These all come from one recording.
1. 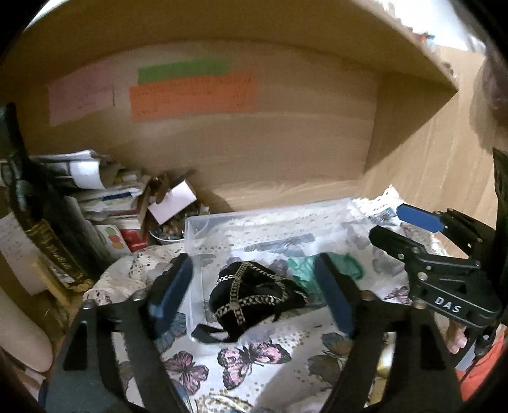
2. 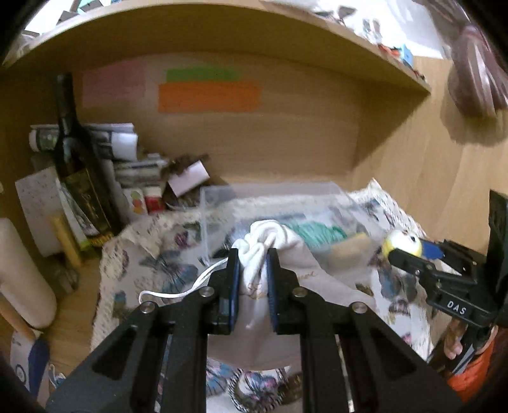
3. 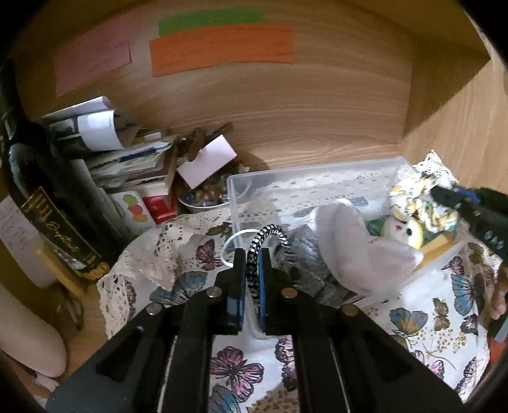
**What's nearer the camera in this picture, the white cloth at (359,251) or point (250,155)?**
the white cloth at (359,251)

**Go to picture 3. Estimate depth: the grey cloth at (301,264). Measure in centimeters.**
13 centimeters

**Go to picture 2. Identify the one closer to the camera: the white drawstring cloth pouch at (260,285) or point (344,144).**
the white drawstring cloth pouch at (260,285)

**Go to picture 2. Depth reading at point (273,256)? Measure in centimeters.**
11 centimeters

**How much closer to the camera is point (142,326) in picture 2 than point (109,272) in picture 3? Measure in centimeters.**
8 centimeters

